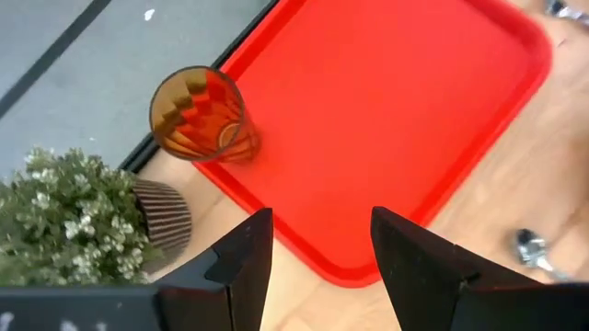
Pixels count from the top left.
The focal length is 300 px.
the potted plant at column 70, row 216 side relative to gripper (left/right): Left.
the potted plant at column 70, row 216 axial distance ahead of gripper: 11.1 cm.
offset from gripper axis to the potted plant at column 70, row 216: Left 19.2 cm, down 6.2 cm.
